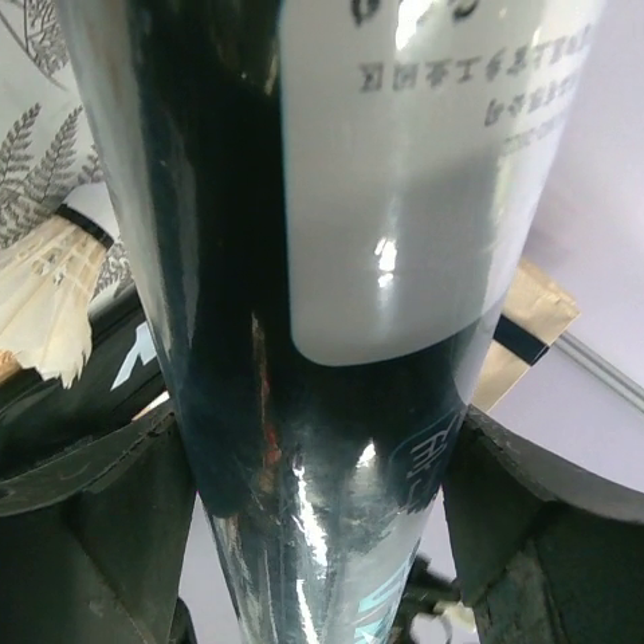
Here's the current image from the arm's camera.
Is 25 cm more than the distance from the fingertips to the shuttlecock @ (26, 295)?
yes
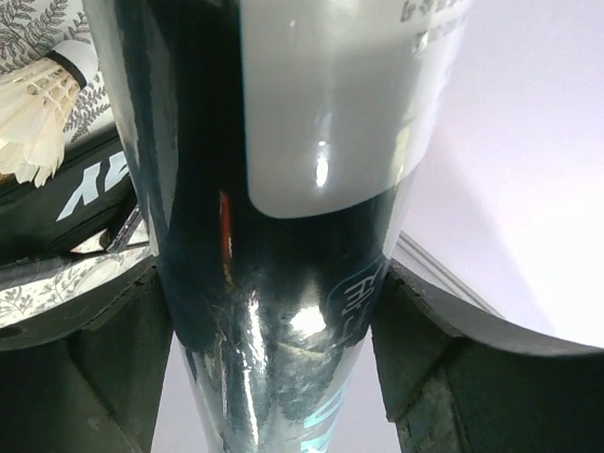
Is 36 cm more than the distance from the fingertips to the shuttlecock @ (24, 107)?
yes
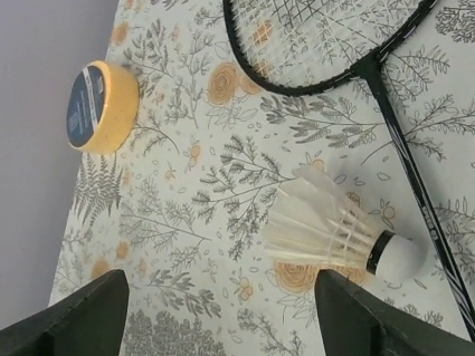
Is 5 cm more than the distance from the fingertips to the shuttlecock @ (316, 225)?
no
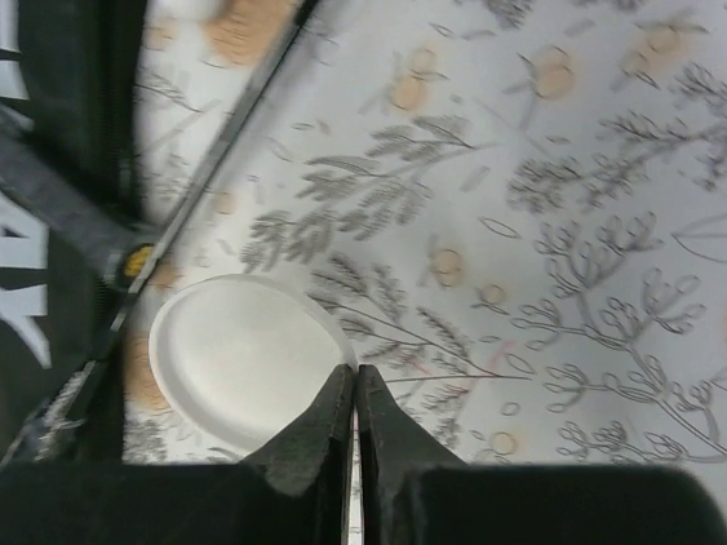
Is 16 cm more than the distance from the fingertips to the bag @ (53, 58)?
no
